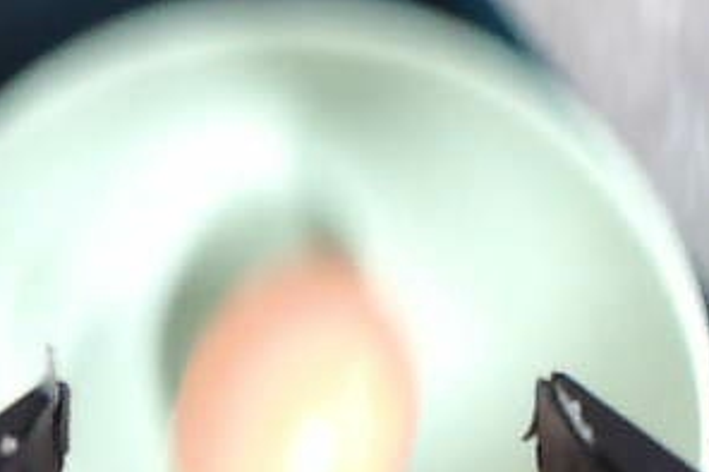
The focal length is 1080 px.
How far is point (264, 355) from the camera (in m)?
0.214
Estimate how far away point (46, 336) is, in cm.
20.8
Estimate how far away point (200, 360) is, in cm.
21.9
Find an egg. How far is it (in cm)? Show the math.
Pixel: (295, 401)
Opposite edges: (176, 428), (413, 428)
Size in the image = 413 - 176 = 237 px
Physical size ≈ 4.8 cm
Distance from the camera = focal length × physical size / size in the image = 1080 × 4.8 / 237 = 21.9 cm
